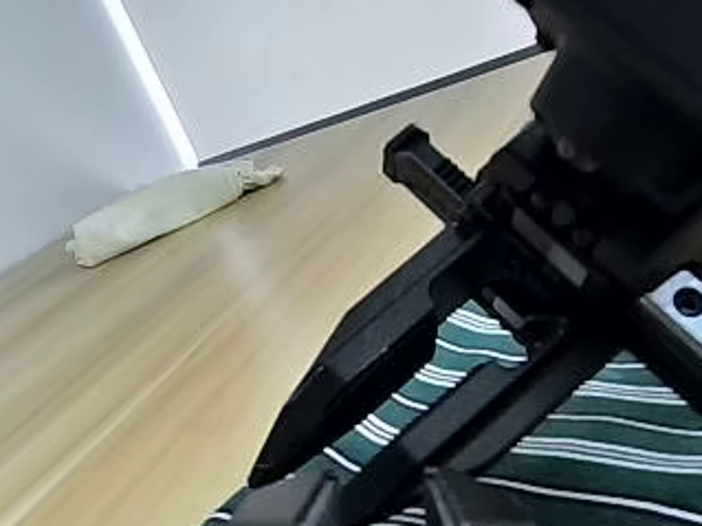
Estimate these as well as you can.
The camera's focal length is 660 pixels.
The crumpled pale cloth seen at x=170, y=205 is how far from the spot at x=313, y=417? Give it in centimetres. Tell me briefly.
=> 55.3 cm or so.
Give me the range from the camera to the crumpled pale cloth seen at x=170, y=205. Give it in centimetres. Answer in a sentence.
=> It's roughly 67.9 cm from the lens.
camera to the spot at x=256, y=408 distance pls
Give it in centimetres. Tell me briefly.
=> About 29.4 cm from the camera.
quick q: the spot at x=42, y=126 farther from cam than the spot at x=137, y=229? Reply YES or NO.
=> YES
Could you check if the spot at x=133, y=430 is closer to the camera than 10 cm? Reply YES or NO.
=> NO
